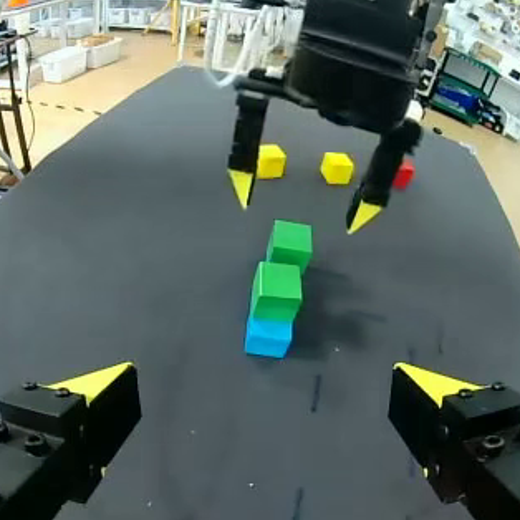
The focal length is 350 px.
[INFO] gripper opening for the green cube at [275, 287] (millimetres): 33
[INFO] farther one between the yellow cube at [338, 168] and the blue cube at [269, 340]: yellow cube
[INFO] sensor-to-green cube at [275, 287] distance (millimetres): 235
